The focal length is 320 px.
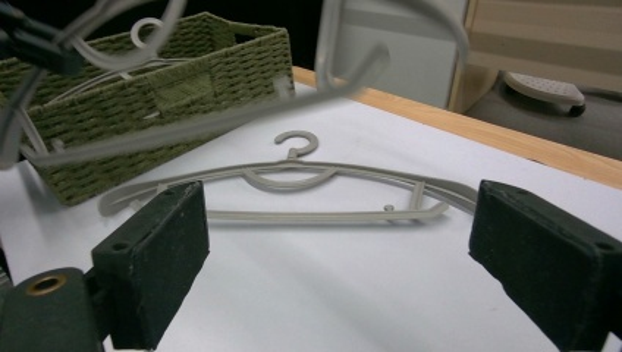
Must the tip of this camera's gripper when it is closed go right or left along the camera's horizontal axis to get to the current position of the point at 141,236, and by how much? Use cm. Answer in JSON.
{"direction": "left", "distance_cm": 4.4}

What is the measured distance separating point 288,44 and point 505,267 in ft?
1.637

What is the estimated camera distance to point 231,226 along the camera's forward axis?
1.124 feet

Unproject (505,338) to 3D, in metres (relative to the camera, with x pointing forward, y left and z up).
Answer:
(0.232, -0.143, -0.119)

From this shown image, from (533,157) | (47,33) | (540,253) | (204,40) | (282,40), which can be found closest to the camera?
(540,253)

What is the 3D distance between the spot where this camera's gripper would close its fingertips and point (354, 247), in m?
0.208

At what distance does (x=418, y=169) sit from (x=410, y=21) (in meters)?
1.276

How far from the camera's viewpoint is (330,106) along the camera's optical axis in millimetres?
540

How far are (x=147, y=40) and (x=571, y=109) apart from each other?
1876 mm

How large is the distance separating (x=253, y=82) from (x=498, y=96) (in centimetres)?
173.8

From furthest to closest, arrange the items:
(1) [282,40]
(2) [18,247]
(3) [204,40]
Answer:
(3) [204,40] → (1) [282,40] → (2) [18,247]

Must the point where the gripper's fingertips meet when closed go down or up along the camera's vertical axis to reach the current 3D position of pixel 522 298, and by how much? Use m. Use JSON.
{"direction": "down", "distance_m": 0.024}

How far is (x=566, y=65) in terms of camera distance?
1167 millimetres

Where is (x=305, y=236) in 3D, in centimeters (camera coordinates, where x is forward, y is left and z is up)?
(32.3, 0.4, -6.2)

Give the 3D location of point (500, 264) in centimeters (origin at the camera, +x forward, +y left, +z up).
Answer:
(8.5, -5.1, -2.4)

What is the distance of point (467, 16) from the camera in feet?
4.219

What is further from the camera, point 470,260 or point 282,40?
point 282,40

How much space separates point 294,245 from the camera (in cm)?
31.5

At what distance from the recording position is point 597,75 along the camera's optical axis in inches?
44.39

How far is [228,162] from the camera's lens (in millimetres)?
437

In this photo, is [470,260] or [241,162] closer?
[470,260]

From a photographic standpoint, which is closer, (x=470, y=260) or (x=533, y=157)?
(x=470, y=260)

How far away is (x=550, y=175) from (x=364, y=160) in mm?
213

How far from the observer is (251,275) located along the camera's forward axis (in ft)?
0.961

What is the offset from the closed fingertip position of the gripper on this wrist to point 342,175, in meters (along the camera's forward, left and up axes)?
(0.282, -0.031, 0.007)

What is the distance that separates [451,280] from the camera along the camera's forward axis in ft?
0.891

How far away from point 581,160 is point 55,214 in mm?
660
